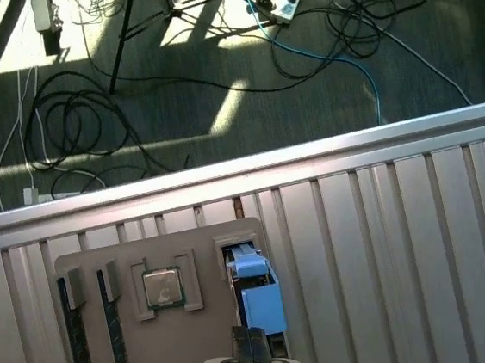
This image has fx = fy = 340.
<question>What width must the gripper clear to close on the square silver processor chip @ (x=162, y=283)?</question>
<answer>34 millimeters.</answer>
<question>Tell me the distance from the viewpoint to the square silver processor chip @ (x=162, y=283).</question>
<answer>321 millimeters.</answer>
